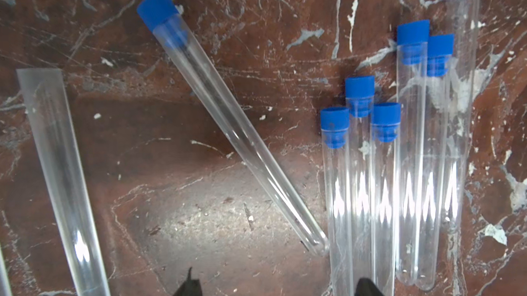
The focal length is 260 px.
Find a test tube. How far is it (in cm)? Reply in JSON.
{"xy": [156, 10], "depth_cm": 11.3}
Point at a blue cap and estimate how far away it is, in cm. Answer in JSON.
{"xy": [335, 115], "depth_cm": 13.8}
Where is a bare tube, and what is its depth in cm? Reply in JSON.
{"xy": [42, 82], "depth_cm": 11.9}
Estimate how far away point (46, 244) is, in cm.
14.1
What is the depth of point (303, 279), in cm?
17.5
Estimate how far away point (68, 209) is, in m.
0.13
